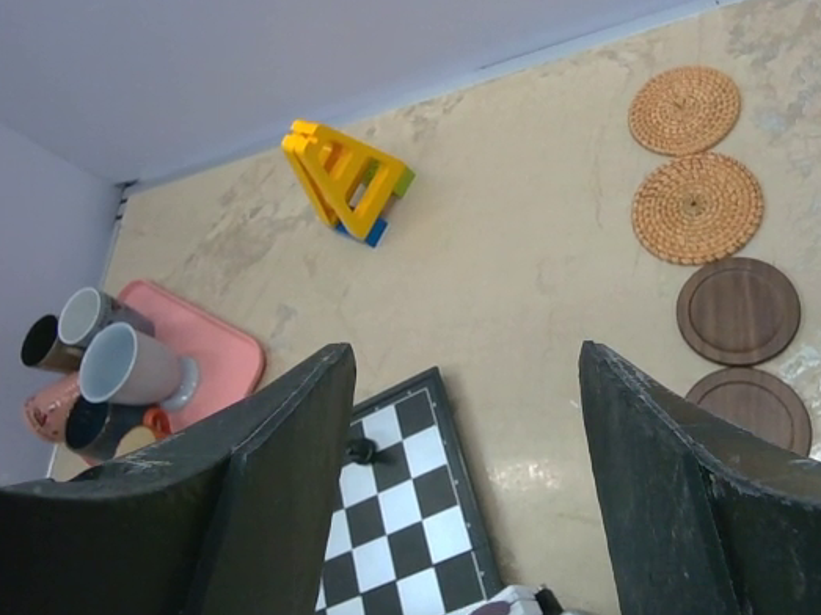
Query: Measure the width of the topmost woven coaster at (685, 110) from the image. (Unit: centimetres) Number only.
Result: 9.7
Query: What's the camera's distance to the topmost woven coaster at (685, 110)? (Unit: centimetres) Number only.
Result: 57.2
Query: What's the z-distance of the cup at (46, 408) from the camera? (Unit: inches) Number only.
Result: 28.3
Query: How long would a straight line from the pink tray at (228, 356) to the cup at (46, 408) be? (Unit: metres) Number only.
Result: 0.231
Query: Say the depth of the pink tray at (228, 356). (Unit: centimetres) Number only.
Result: 70.5
